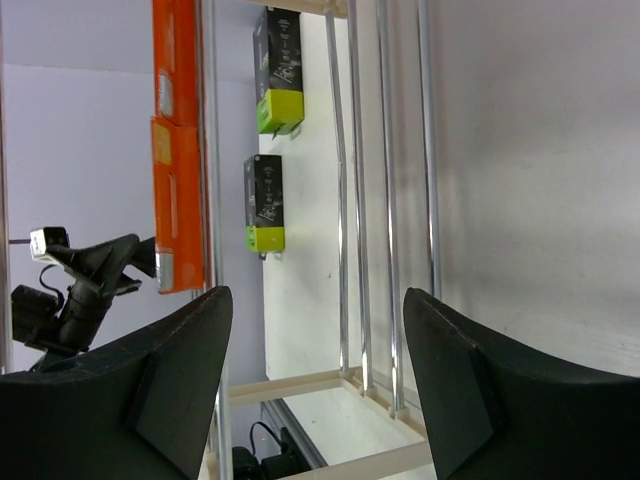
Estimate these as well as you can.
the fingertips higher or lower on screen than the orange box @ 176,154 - lower
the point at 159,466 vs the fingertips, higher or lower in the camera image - lower
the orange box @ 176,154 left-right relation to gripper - left
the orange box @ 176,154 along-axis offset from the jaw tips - 10.1 centimetres
